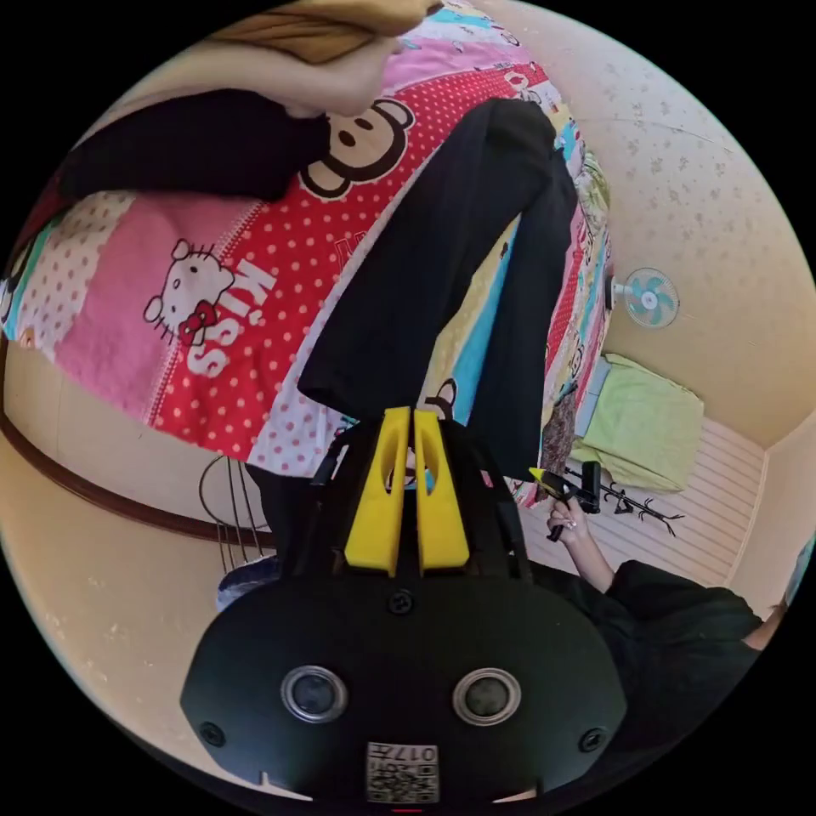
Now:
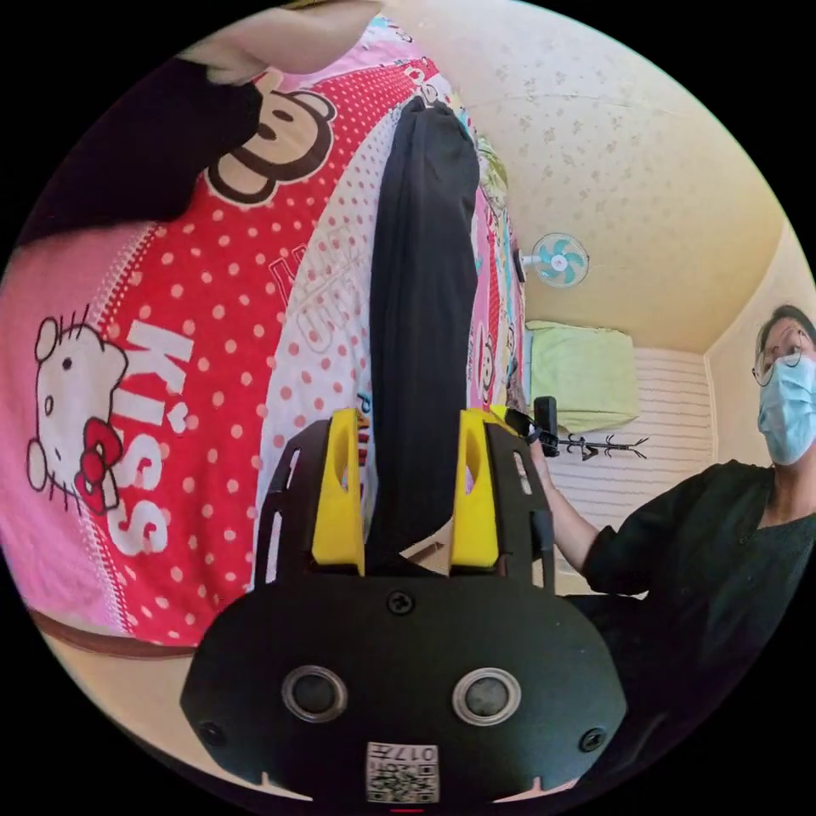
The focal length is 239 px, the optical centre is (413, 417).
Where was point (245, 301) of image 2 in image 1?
[313, 262]
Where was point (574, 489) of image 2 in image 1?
[596, 538]
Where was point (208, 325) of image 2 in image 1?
[287, 272]
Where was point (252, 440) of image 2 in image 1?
[295, 345]
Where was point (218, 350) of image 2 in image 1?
[289, 288]
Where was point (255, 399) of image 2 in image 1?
[304, 322]
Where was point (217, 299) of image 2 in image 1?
[295, 258]
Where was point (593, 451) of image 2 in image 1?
[628, 508]
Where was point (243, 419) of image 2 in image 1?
[293, 331]
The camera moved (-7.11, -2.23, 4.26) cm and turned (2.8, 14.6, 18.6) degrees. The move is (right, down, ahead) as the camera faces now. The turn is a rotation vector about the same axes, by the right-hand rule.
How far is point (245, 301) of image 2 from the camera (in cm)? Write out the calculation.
In image 1: (313, 262)
Lens distortion: too large to triangulate
Depth by eye ~ 10.0 cm
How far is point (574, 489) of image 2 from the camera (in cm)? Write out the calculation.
In image 1: (596, 538)
Lens distortion: too large to triangulate
Depth by eye ~ 189.9 cm
